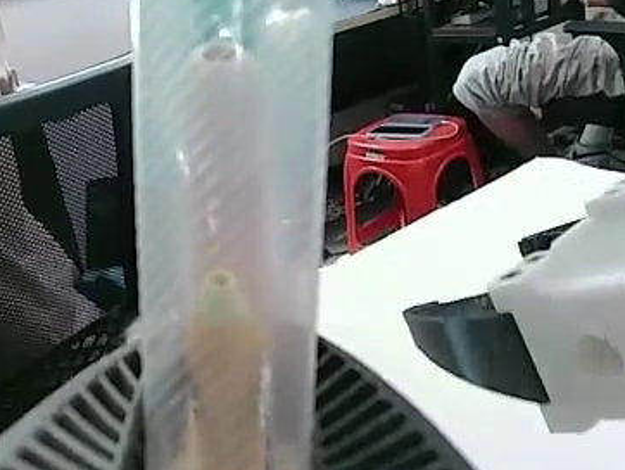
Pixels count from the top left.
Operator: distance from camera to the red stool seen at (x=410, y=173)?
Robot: 71 inches
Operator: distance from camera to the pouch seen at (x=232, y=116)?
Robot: 5 inches
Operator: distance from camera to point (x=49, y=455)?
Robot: 5 inches
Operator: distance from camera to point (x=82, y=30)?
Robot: 77 inches
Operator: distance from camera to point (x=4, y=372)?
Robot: 27 inches
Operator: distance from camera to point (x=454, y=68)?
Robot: 78 inches
